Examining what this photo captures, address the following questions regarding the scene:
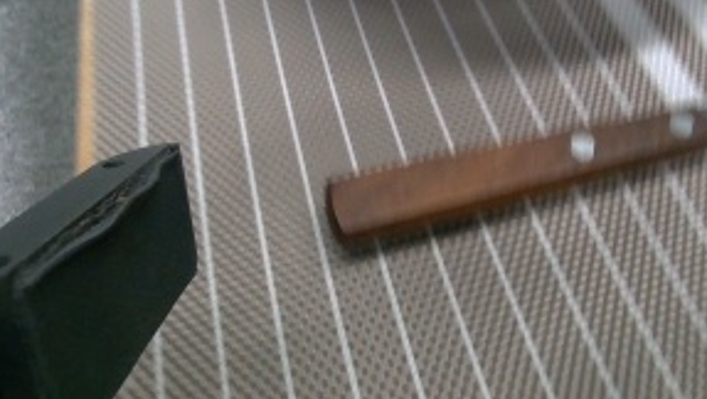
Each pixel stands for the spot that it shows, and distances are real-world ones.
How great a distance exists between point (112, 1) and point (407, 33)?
0.300 ft

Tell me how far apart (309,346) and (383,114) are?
6.2cm

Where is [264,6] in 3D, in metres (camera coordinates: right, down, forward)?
(-0.027, -0.059, 0.165)

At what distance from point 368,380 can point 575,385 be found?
0.044m

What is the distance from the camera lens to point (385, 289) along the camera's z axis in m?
0.123

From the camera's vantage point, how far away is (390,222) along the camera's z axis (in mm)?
123

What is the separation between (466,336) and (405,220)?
29 millimetres

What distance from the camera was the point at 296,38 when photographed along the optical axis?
15.9 centimetres

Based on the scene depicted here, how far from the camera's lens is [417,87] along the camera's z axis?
0.147 metres

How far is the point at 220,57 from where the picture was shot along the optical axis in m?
0.157

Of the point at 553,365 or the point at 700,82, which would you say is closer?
the point at 553,365

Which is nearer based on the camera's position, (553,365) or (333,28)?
(553,365)

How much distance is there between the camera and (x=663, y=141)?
12.9cm

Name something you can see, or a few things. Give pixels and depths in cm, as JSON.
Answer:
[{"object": "knife", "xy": [538, 171], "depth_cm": 12.6}]

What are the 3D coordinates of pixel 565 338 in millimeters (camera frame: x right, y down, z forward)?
(47, 31, 114)

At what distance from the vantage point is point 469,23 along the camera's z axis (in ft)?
0.513

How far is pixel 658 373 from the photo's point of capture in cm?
10.9

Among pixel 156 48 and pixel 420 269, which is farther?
pixel 156 48
